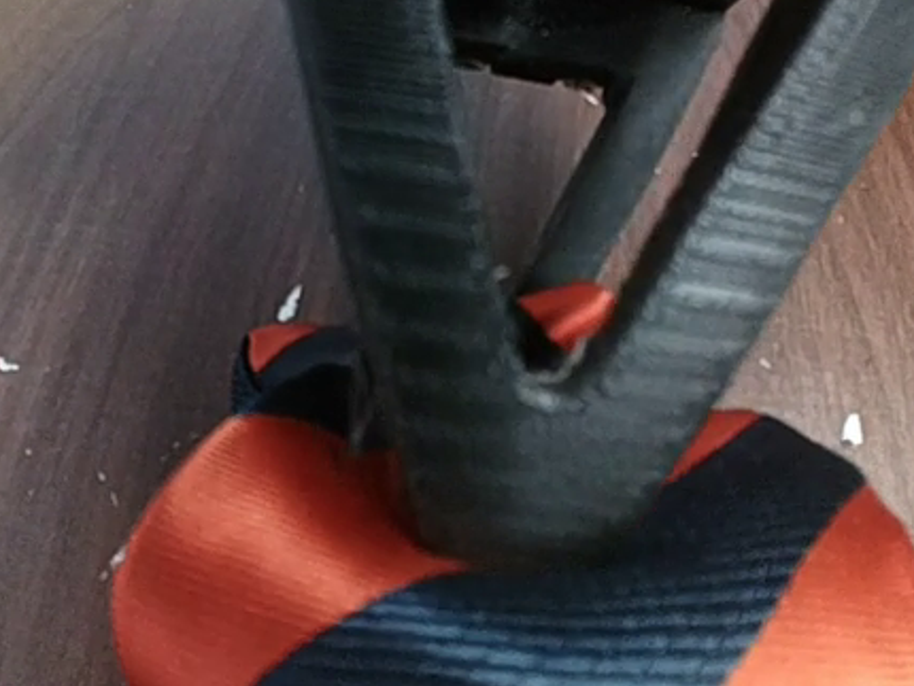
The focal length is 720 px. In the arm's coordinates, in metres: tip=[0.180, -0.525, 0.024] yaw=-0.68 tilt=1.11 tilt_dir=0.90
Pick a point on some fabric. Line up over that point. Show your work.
Fabric: at (755, 621)
Going straight down, the gripper lands at: (495, 636)
Error right in the picture ~ 0.018 m
Error up in the picture ~ -0.010 m, ignoring height (the point only appears above the landing spot because of the viewpoint)
Picture right, in the arm's axes = (cos(yaw), sin(yaw)) = (cos(-0.68), sin(-0.68)) = (0.778, -0.629)
Picture up, in the arm's axes = (-sin(yaw), cos(yaw)) = (0.629, 0.778)
Move = error right * picture right + error up * picture up = 0.018 * (0.778, -0.629) + (-0.010) * (0.629, 0.778) = (0.008, -0.019) m
New position = tip + move = (0.180, -0.525) + (0.008, -0.019) = (0.188, -0.544) m
Length of the move = sqrt(0.008**2 + (-0.019)**2) = 0.021 m
Lined up before the move (within 0.02 m)? 0.021 >= 0.02, so no
